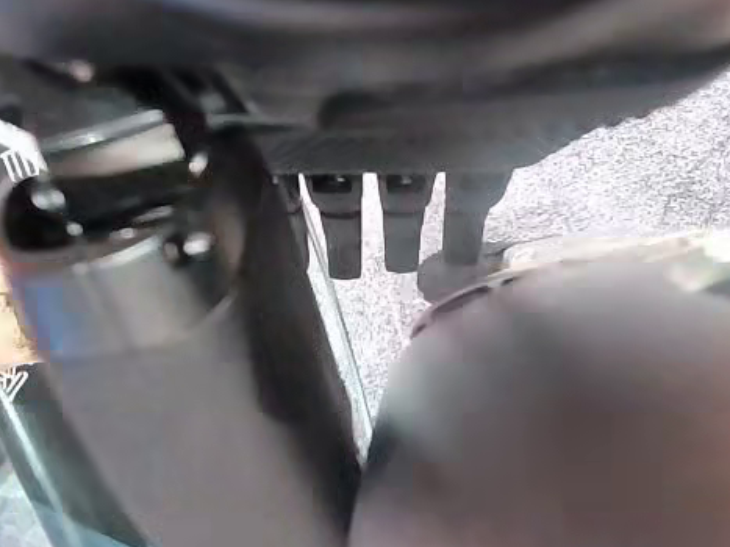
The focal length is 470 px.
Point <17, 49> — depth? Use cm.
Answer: Close to 5.1 centimetres.
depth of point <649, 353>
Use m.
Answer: Around 0.093 metres.
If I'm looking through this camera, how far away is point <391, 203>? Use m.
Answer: 0.117 metres from the camera.
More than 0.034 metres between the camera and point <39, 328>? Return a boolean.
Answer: true
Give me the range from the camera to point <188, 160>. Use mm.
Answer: It's roughly 61 millimetres from the lens.
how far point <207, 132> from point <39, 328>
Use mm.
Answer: Best guess: 34 millimetres.
